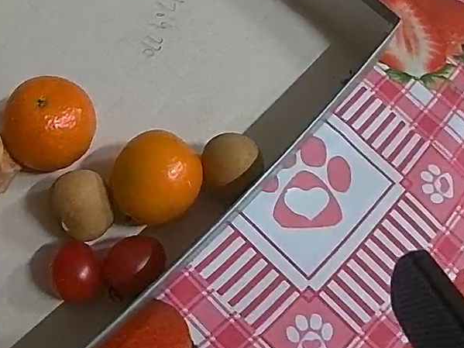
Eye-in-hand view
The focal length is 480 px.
(1) In a y-up frame laid over the photo, is the y component of the offset vector from the kiwi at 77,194 toward the tomato at 73,267 positive or negative?
1: negative 2: positive
Solution: 1: negative
(2) Nudging the kiwi so it sits further from the image's vertical centre line means moving it which way, right or left?
1: left 2: right
Solution: 1: left
